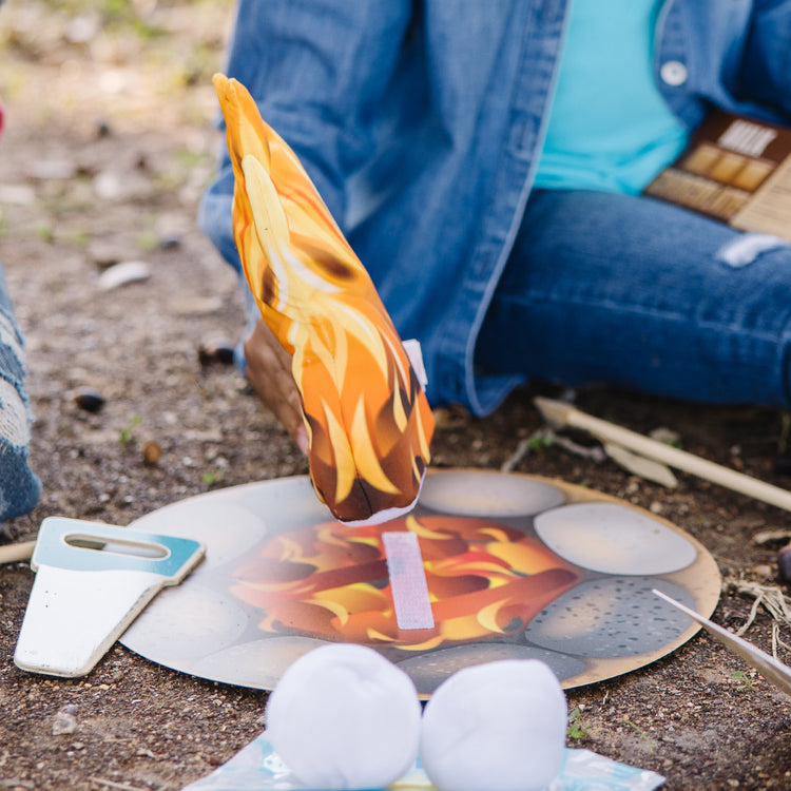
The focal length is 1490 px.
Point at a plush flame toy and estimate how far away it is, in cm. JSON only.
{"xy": [325, 327], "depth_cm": 76.2}
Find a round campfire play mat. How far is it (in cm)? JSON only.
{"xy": [471, 579], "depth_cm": 86.2}
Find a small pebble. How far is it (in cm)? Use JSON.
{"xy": [123, 274], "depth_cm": 137.3}
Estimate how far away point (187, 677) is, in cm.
78.8
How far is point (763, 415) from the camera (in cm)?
111.1
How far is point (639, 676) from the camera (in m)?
0.79
